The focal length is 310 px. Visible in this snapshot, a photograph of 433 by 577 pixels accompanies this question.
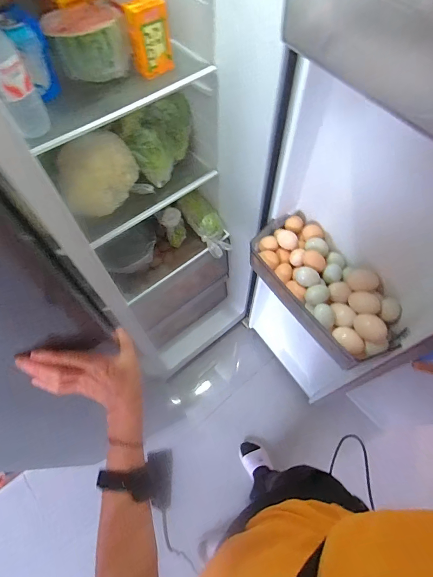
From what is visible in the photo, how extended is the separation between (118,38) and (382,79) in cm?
49.8

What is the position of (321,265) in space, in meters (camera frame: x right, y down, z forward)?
(0.224, -0.050, 0.655)

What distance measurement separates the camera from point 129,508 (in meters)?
0.347

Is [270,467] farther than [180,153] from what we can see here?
Yes

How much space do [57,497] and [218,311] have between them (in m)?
1.001

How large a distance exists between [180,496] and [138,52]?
53.96 inches

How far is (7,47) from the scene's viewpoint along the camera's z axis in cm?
45.1

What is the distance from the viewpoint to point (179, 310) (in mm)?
1218

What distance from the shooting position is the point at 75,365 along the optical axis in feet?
1.244

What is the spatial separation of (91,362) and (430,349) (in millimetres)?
606

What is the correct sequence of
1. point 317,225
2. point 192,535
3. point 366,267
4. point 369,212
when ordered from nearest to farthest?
point 369,212
point 366,267
point 317,225
point 192,535

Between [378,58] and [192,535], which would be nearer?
[378,58]

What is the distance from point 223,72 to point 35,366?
64.5cm

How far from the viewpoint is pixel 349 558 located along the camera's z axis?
0.232m

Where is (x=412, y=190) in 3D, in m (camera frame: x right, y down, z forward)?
(0.289, -0.145, 0.453)

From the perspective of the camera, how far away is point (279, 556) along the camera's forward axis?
313mm

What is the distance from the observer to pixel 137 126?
0.765 metres

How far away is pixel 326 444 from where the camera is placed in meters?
1.187

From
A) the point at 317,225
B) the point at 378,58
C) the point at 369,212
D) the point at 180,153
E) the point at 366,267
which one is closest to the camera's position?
the point at 378,58

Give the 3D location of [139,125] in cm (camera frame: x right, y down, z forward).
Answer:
(-18.8, -40.0, 76.8)

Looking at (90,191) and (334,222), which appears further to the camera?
(90,191)

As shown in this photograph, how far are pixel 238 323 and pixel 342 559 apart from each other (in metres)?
1.238

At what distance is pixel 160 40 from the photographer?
59.3 centimetres
